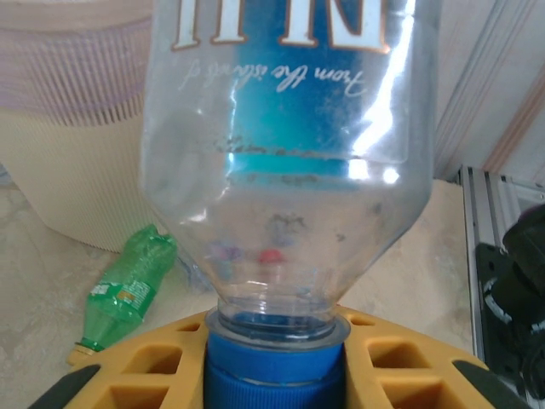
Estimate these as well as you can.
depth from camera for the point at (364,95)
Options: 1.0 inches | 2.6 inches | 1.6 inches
2.6 inches
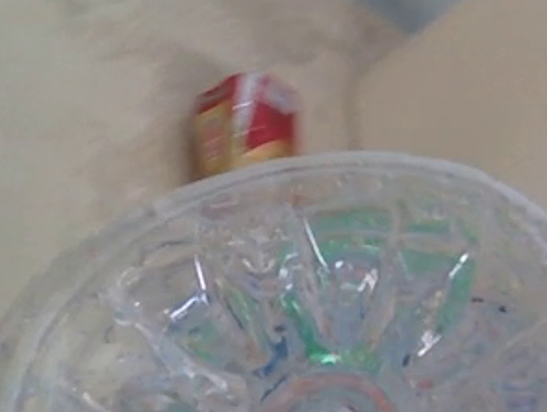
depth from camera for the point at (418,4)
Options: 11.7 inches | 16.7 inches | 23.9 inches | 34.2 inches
34.2 inches
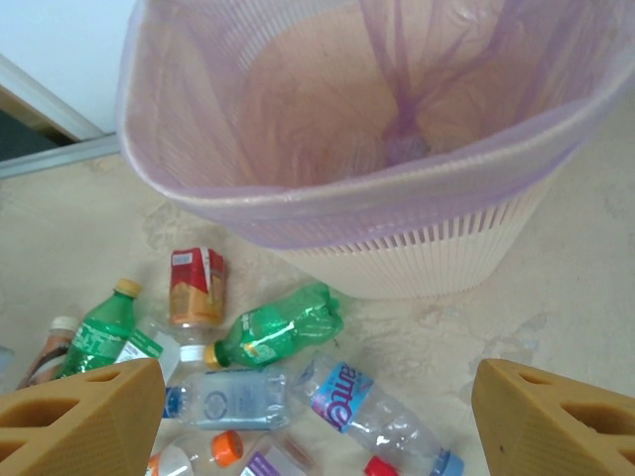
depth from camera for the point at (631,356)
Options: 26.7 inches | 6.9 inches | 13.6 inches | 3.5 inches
13.6 inches
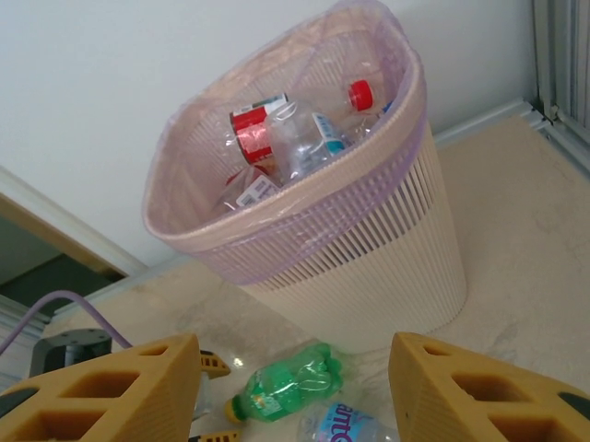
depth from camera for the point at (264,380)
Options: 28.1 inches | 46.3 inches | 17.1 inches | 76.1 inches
17.1 inches
